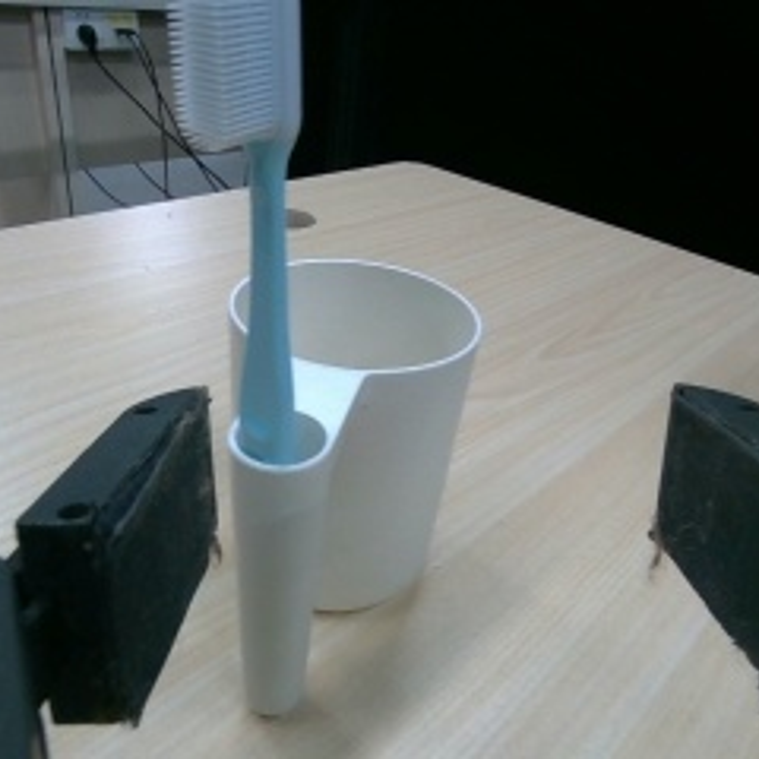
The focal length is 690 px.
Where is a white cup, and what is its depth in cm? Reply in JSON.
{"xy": [387, 327], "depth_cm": 24.5}
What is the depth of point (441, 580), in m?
0.244
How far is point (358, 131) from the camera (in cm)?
142.1
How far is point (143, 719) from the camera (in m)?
0.189
